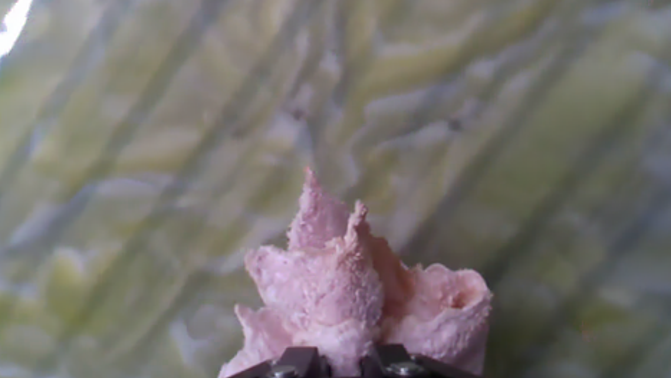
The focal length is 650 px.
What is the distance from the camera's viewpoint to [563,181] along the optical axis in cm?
32.2

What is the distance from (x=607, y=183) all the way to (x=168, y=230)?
0.751 ft

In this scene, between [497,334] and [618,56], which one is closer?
[618,56]

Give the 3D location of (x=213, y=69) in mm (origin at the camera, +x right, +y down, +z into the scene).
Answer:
(-64, -62, 340)

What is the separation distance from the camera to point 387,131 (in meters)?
0.331

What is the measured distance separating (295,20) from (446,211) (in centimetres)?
12.5

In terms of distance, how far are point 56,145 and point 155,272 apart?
0.087 metres

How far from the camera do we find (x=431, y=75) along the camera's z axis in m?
0.324

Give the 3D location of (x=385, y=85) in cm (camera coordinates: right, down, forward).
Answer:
(2.6, -5.3, 32.8)

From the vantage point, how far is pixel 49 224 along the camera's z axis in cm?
36.4

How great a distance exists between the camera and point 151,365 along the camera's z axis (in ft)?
1.195

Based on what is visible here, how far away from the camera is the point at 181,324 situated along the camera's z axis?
1.178 ft

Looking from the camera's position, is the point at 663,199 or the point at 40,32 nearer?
the point at 663,199

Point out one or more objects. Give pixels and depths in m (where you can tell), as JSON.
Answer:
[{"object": "cloth", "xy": [352, 288]}, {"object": "table", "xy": [582, 94], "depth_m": 0.315}]

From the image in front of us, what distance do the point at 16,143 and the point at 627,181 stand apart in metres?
0.321

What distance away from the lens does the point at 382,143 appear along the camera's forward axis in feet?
1.089

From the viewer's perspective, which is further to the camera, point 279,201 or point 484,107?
point 279,201

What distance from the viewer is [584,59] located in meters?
0.313
